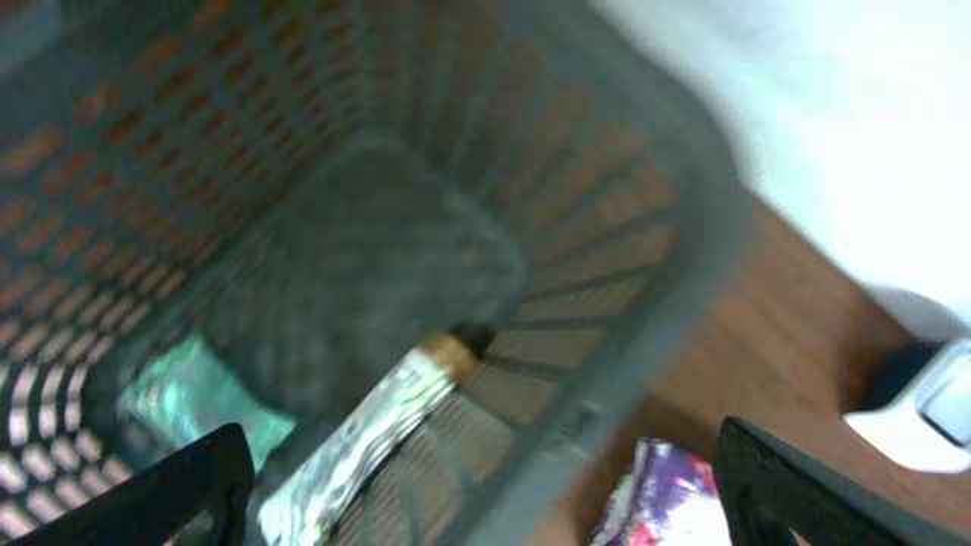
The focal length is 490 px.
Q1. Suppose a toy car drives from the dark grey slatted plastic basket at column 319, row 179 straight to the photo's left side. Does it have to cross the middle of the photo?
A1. No

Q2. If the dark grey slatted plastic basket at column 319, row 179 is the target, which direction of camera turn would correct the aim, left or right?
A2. Left

